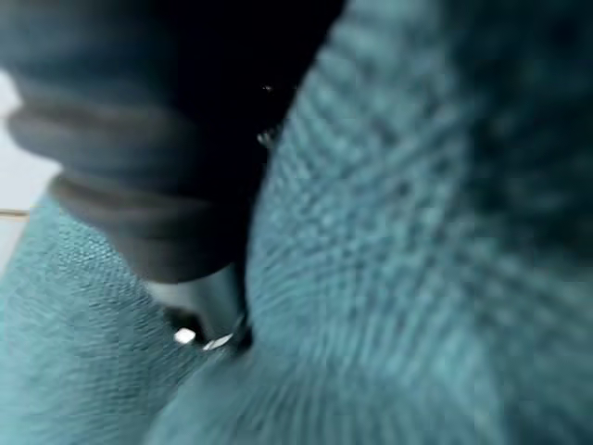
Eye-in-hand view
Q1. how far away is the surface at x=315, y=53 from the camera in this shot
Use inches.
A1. approx. 2.2 inches

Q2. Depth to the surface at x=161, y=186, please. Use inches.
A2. approx. 2.5 inches

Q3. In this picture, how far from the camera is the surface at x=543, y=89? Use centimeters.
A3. approx. 4.0 centimeters

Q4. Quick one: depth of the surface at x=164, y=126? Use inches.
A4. approx. 2.1 inches

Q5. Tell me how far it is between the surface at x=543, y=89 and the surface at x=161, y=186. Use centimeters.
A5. approx. 6.8 centimeters

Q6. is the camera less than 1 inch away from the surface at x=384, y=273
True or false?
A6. false

